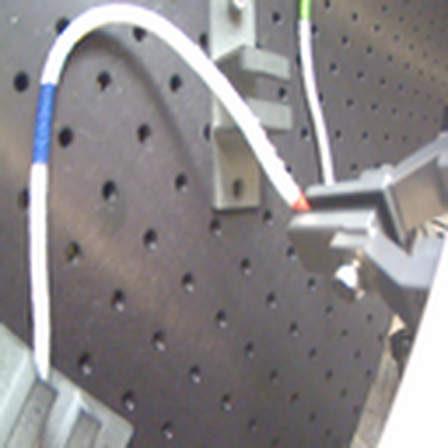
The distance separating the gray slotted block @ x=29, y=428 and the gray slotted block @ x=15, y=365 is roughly 2 centimetres.
